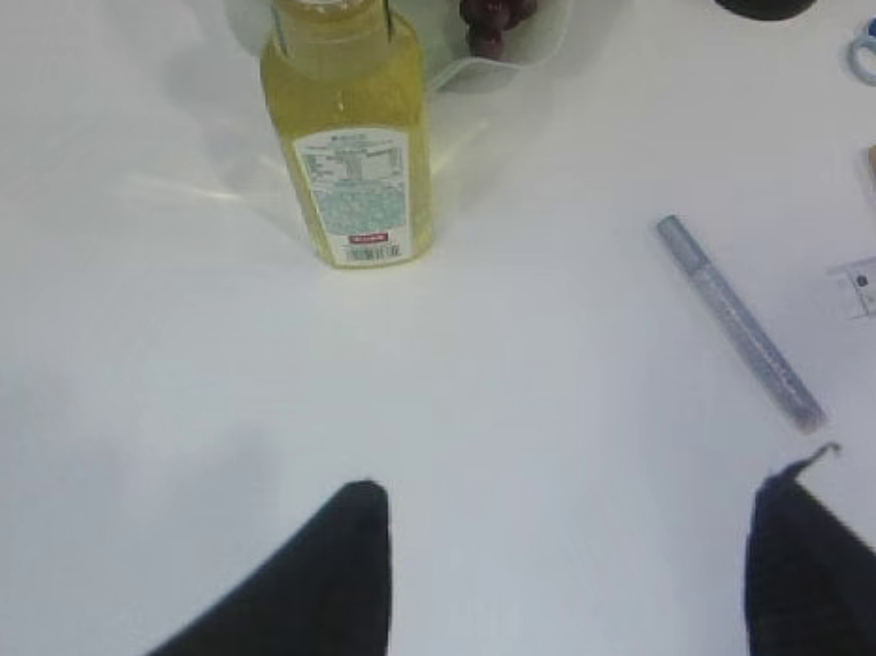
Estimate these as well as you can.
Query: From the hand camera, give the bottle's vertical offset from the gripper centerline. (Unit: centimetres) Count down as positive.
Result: -2.4
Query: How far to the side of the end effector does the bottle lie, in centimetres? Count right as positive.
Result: -7.9
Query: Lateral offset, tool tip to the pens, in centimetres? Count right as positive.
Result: 8.9
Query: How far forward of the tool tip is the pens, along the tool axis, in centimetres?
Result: 32.5
